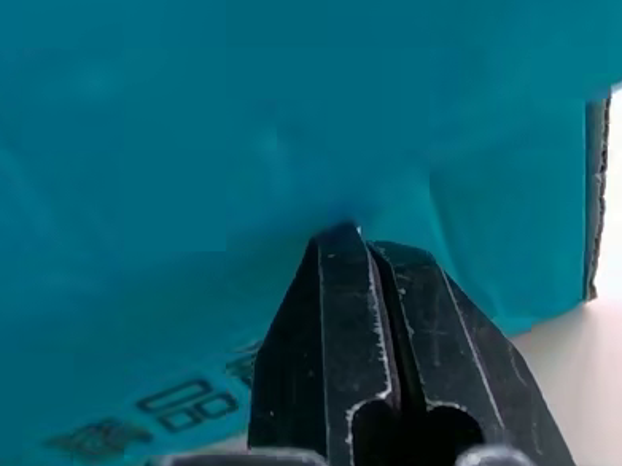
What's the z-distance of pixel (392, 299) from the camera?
3.0 in
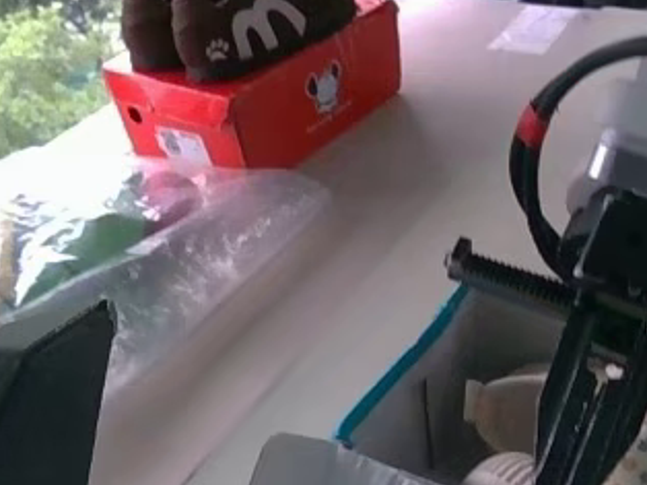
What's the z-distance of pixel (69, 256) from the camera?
19.0 in
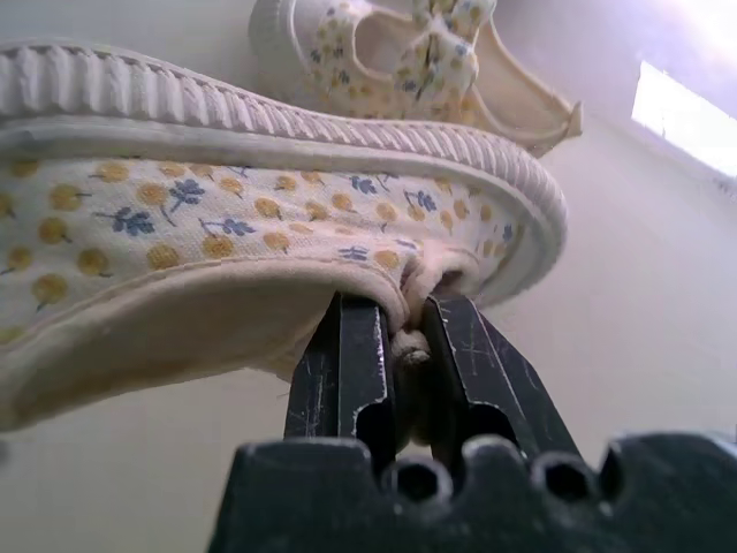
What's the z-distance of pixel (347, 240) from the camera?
3.9 in
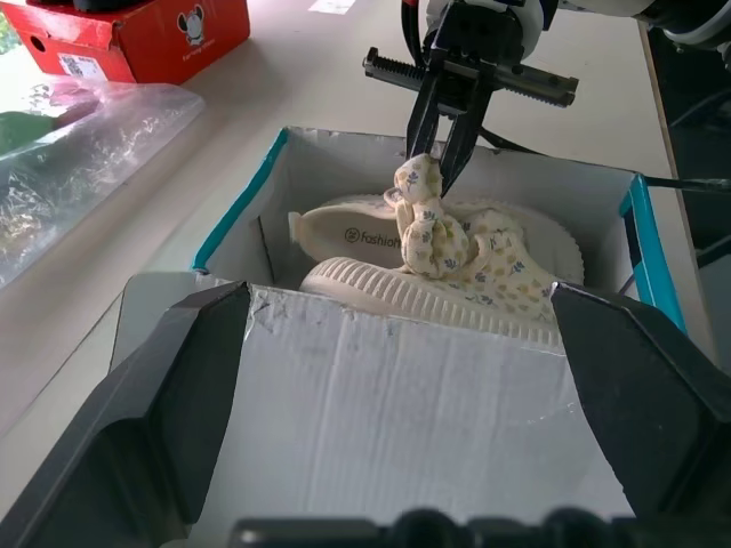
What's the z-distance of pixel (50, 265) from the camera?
12.6 in
